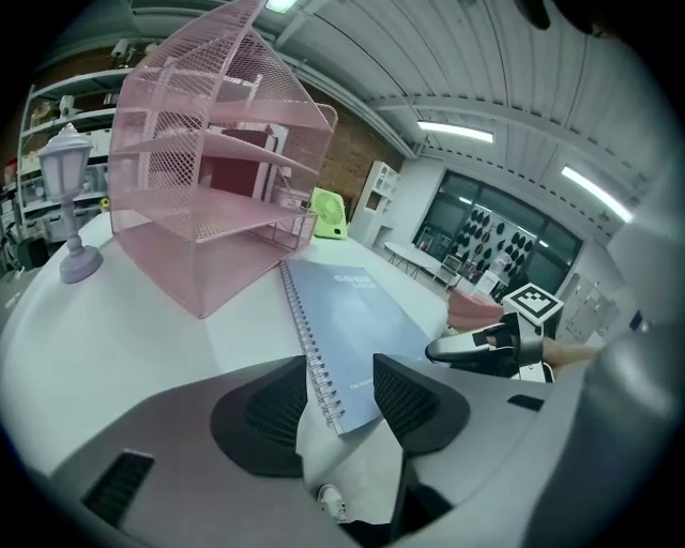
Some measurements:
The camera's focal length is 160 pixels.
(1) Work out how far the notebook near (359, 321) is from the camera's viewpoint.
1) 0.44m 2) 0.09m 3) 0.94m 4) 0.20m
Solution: 4)
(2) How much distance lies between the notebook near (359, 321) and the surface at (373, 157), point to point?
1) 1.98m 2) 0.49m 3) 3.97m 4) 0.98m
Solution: 3)
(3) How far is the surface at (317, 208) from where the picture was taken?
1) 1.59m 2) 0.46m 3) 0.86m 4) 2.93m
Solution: 2)
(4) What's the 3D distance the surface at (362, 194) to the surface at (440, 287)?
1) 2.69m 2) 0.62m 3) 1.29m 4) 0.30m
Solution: 1)
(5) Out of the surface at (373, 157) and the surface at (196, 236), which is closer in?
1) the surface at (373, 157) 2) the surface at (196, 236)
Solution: 2)
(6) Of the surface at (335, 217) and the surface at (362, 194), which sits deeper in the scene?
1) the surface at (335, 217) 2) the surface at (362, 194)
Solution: 2)
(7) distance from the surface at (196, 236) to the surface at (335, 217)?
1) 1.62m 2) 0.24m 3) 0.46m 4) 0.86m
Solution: 3)
